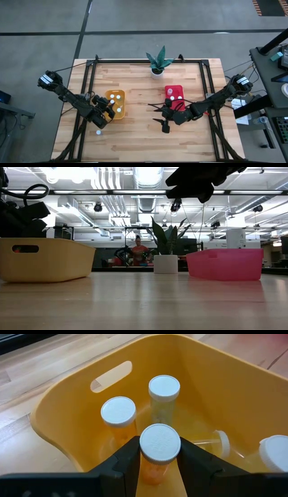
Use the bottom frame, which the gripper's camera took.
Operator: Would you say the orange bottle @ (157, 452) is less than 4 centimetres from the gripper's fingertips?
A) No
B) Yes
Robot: B)
